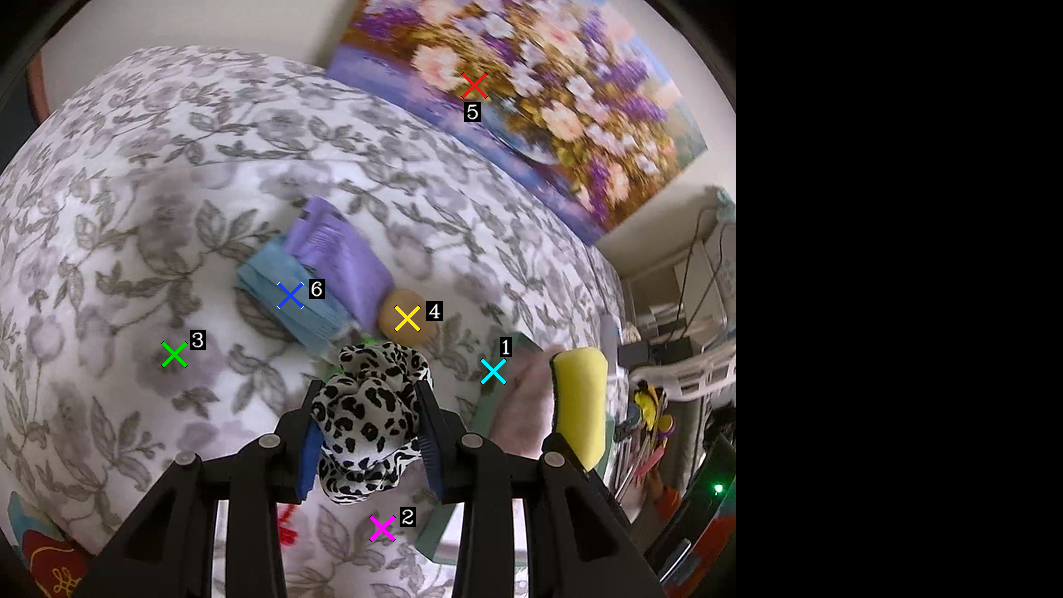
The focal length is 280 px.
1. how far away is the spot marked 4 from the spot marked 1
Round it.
11cm.
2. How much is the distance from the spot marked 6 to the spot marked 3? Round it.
10cm.
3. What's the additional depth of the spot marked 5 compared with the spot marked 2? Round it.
10cm.
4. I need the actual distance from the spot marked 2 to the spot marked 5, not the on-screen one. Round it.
54cm.
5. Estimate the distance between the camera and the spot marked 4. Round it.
23cm.
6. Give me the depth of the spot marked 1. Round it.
25cm.
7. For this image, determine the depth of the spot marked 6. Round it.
19cm.
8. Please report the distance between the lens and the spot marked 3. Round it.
17cm.
